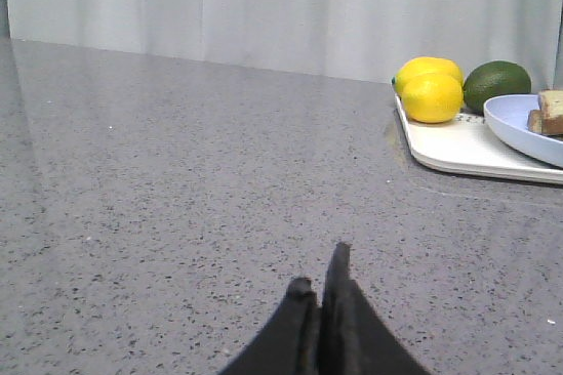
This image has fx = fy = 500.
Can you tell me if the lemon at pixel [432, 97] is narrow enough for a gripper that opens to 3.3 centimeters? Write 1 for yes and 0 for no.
0
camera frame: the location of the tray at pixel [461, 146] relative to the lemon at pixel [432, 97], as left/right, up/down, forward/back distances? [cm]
right 2.4, down 5.5, back 3.1
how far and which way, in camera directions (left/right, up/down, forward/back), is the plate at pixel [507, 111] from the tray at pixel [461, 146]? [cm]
right 7.2, up 4.8, forward 7.6
